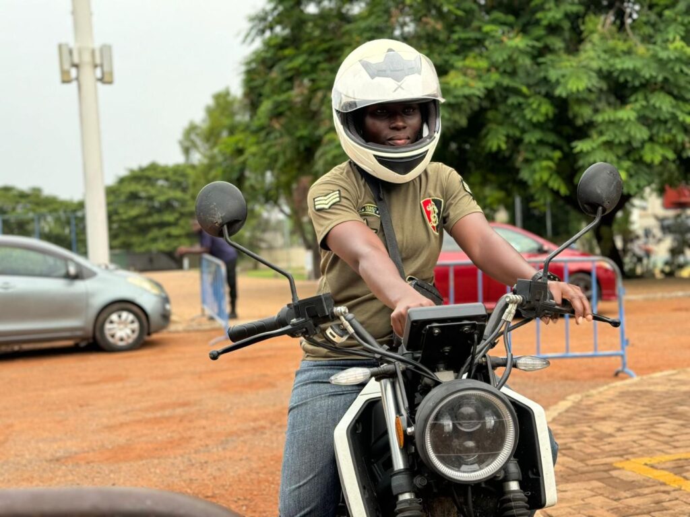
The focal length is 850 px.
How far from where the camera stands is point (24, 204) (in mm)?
62438

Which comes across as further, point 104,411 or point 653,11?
point 653,11

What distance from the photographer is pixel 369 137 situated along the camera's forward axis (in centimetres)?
276

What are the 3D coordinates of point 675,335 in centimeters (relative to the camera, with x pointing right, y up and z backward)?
(440, -103, -1138)

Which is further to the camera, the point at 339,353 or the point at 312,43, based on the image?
the point at 312,43

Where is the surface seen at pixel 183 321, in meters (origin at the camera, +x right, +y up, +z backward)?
(-2.90, -1.13, -15.38)

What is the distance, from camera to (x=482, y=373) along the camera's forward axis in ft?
7.35

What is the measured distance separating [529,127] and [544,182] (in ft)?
3.73

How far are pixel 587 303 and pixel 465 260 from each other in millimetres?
10328

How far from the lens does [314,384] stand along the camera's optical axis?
8.84 ft

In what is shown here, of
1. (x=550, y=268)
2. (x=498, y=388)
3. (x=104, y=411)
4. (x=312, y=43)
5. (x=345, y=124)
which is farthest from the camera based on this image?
(x=312, y=43)

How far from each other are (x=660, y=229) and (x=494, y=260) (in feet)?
77.8

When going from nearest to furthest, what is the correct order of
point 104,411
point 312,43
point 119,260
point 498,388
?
point 498,388 → point 104,411 → point 312,43 → point 119,260

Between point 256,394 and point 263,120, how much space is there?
1255 centimetres

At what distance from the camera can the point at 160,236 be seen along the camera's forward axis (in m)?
60.8

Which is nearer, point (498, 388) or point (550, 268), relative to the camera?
point (498, 388)

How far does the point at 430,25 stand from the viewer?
17328mm

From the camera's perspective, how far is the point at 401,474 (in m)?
2.05

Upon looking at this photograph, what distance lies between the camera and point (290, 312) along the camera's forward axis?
2.27 metres

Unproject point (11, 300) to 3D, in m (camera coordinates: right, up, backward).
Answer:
(-4.37, -0.55, -11.18)

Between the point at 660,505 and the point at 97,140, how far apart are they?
12496 mm

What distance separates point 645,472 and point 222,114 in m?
46.3

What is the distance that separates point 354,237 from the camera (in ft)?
8.34
